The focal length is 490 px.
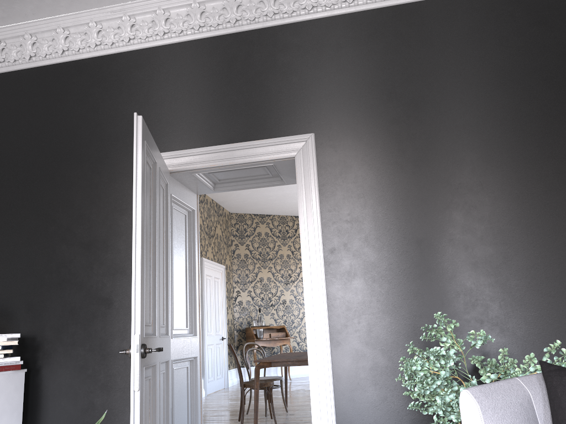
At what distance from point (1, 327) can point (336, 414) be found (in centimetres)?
277

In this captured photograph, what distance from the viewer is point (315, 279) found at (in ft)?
11.6

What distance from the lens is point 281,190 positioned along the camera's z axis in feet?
33.1

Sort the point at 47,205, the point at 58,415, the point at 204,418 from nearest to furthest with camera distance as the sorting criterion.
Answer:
the point at 58,415 < the point at 47,205 < the point at 204,418

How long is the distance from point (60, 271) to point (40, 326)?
0.45 meters

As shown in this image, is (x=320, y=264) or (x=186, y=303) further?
(x=186, y=303)

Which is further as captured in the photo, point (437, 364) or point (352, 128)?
point (352, 128)

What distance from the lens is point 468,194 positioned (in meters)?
3.47

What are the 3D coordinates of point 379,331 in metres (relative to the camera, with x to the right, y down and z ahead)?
(0.67, 0.76, 3.39)

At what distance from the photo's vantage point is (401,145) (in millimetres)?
3635

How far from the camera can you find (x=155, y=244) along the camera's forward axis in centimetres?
323

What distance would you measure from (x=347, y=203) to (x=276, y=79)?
1.19 m

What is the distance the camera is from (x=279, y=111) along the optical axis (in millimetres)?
3885

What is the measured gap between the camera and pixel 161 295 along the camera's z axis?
136 inches

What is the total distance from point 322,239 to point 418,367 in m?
1.36

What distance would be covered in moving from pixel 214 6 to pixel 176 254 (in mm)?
2131

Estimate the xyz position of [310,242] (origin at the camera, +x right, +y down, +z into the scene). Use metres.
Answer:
(0.20, 0.15, 3.61)

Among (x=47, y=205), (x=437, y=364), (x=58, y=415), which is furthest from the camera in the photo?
(x=47, y=205)

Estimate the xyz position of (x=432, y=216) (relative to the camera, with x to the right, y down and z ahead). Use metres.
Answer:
(1.06, -0.04, 3.48)

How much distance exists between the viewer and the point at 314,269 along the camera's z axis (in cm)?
356

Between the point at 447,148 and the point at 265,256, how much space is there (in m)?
8.53

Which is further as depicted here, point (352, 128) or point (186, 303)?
point (186, 303)

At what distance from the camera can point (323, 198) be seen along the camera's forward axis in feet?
12.0
